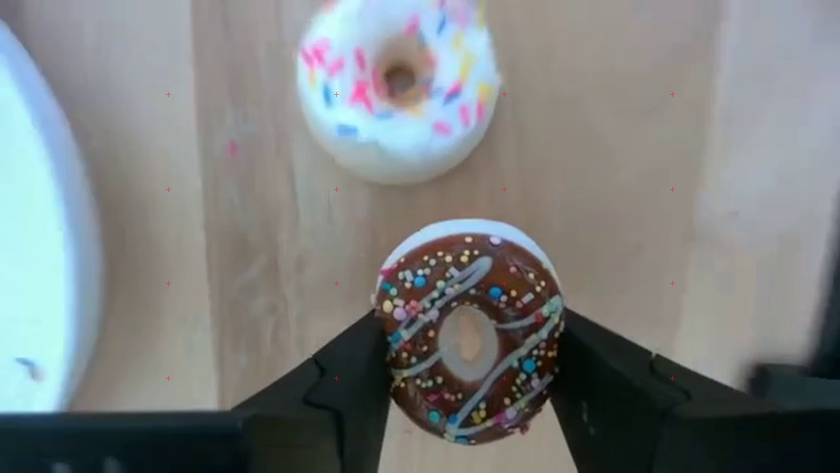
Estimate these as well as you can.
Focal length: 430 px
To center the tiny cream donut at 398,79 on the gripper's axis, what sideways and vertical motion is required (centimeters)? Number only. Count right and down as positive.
-1.6, -5.7

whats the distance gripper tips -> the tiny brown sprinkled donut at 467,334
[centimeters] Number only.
2.3

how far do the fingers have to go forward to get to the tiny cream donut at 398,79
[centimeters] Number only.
1.0

